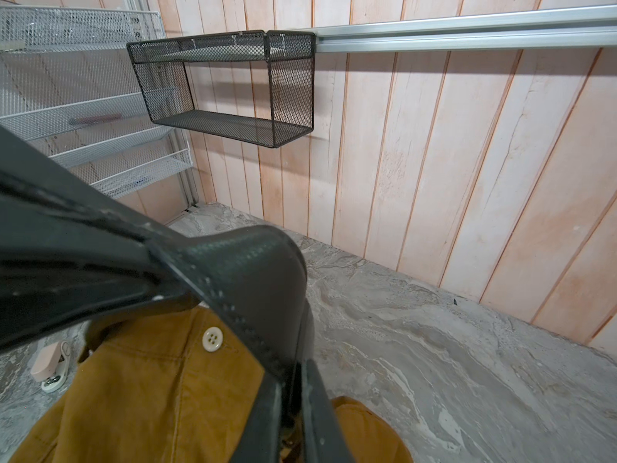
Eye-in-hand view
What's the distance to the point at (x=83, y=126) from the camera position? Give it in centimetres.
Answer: 50.7
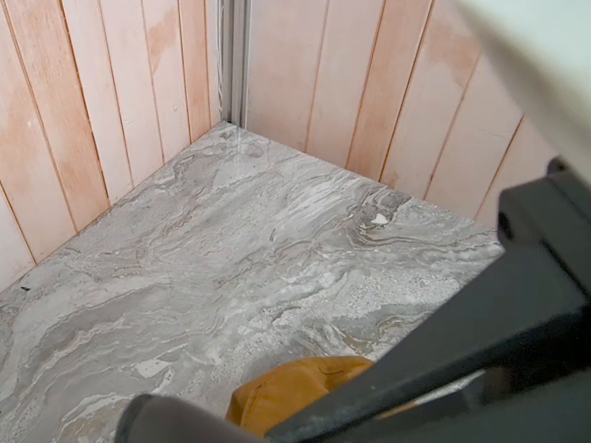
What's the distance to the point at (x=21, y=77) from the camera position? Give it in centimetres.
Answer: 42.6
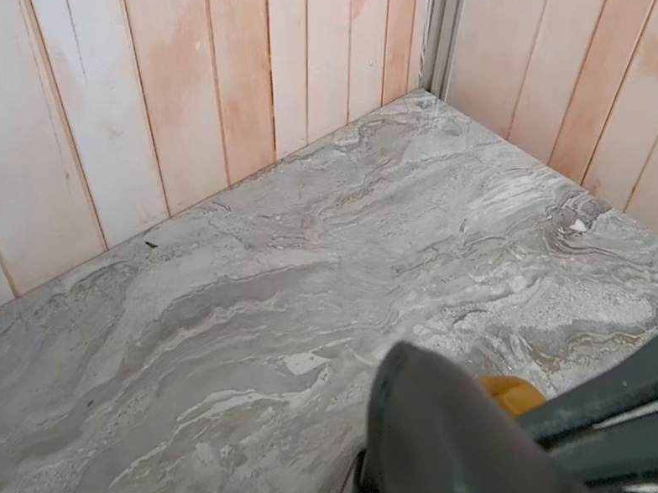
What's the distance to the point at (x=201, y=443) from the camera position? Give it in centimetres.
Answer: 46.9
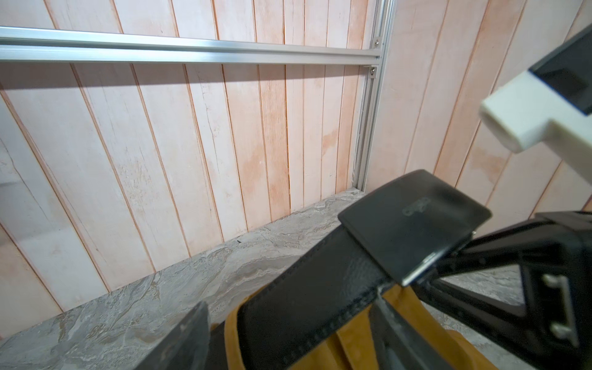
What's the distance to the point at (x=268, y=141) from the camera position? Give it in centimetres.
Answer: 47.1
